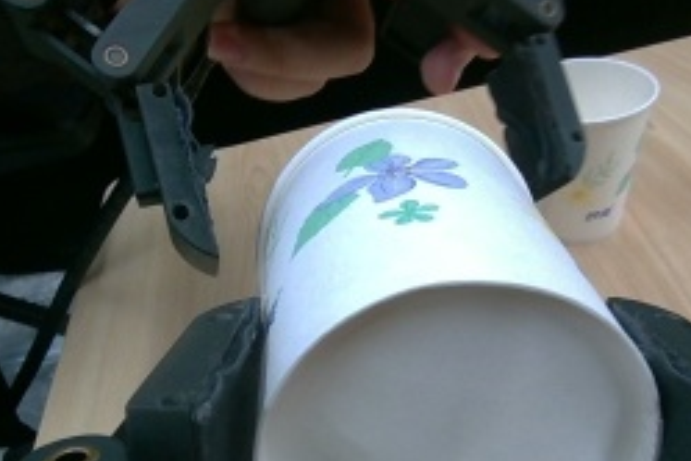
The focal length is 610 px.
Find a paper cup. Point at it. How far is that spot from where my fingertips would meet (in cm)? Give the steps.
Where the fingertips would meet: at (432, 346), depth ≈ 11.2 cm
Paper cup: at (456, 442), depth ≈ 7.8 cm
Ahead = object depth - fingertip depth = 7.8 - 11.2 = -3.4 cm
Right of the fingertips ≈ 0.0 cm
Down from the fingertips ≈ 1.0 cm
Straight-line distance = √(ahead² + right² + down²) = √((-3.4)² + 0.0² + 1.0²) = 3.5 cm
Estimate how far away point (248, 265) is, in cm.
38.0
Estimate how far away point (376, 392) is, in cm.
7.5
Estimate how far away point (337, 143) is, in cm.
11.3
